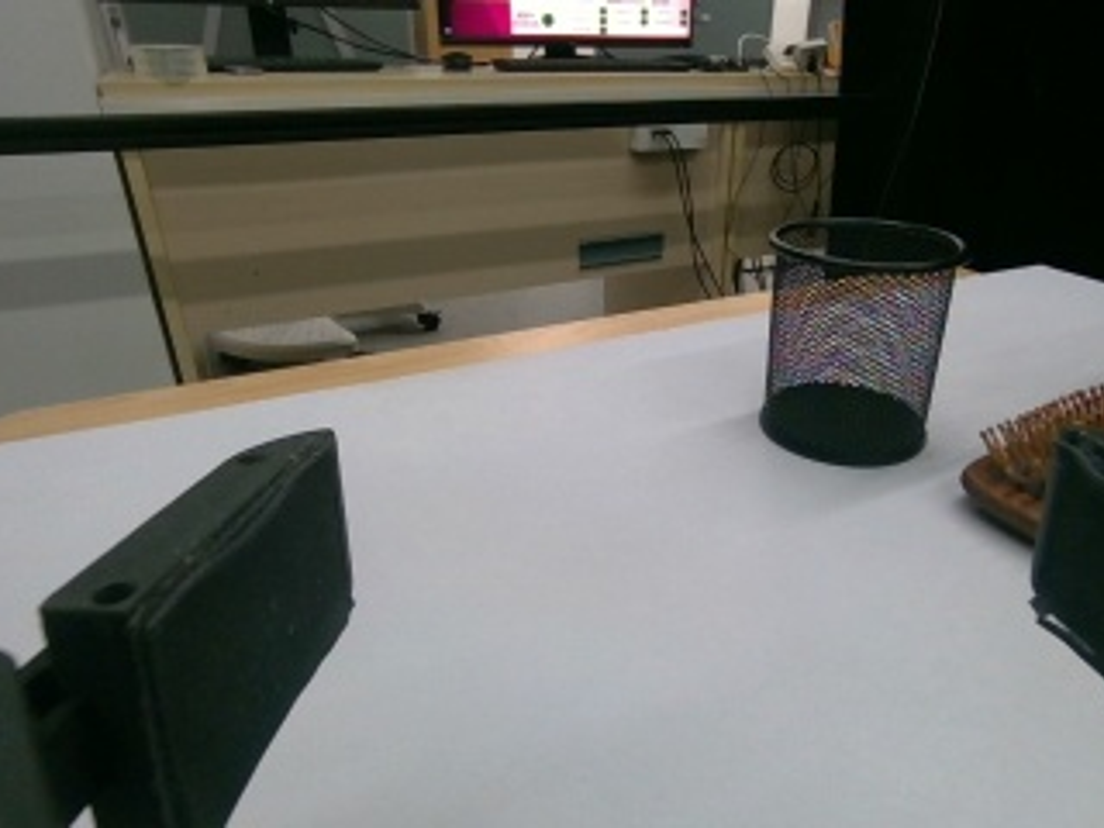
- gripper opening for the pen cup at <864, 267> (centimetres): 7.5
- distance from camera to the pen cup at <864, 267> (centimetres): 30.9
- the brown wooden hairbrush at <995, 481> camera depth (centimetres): 31.2
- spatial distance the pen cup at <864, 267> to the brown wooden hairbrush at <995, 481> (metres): 0.105
